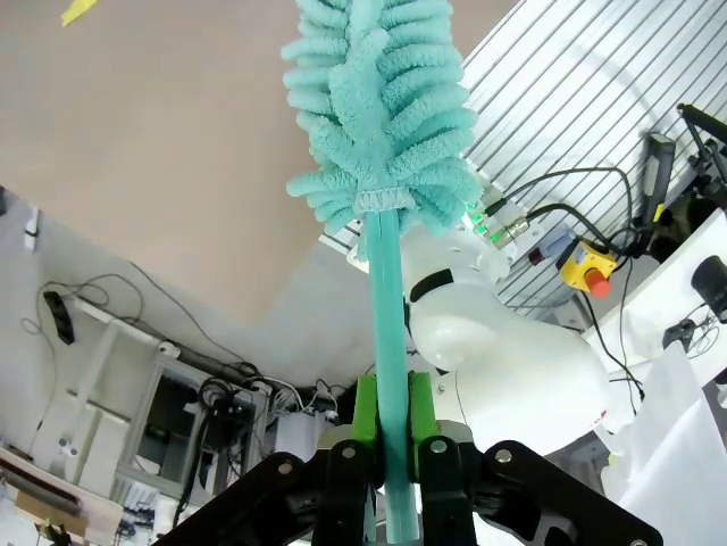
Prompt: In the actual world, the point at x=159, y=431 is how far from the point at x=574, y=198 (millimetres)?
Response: 2281 millimetres.

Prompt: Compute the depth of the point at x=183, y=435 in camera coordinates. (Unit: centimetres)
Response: 201 centimetres.

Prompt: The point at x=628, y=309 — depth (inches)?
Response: 25 inches.

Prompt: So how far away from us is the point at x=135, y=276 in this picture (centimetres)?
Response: 159 centimetres.

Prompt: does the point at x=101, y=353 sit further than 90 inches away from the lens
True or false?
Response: False.

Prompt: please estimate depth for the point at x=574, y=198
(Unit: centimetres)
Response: 61 centimetres.

